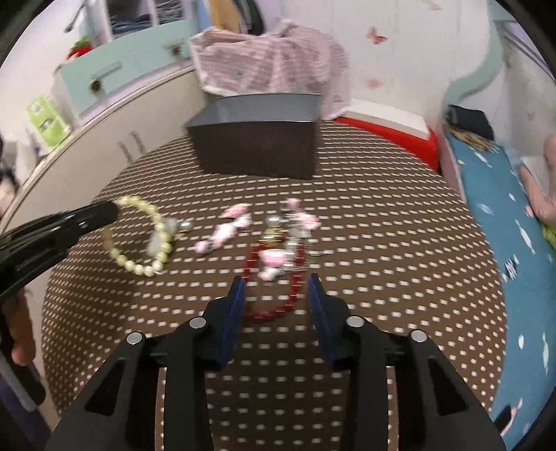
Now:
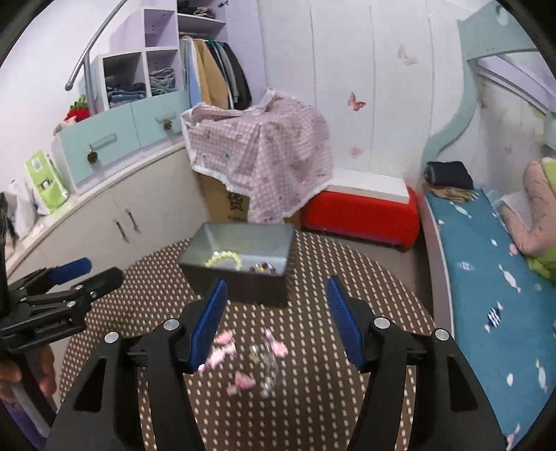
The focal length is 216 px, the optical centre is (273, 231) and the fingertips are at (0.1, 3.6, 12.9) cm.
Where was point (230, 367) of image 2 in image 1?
[242, 245]
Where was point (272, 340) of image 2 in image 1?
[297, 210]
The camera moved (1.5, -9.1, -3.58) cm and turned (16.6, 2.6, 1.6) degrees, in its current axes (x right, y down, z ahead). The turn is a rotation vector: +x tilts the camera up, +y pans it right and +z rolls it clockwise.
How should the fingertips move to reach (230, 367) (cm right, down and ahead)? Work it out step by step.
Match in image 1: (242, 245)
Lens distortion: too large to triangulate
Depth ≈ 20.9 cm
Right of the camera ≈ -4.9 cm
Down from the camera ≈ 15.7 cm
From the fingertips = (right, down, depth) − fingertips = (-4.9, 15.7, 20.9) − (0.1, 3.6, 12.9) = (-5.0, 12.1, 8.0) cm
Between the fingers? no
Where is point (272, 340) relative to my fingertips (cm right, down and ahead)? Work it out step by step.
Match in image 1: (297, 210)
Lens distortion: too large to triangulate
Depth ≈ 22.9 cm
Right of the camera ≈ -0.1 cm
Down from the camera ≈ 12.7 cm
From the fingertips = (right, down, depth) − fingertips = (-0.1, 12.7, 22.9) − (0.1, 3.6, 12.9) = (-0.2, 9.1, 10.0) cm
Between the fingers? no
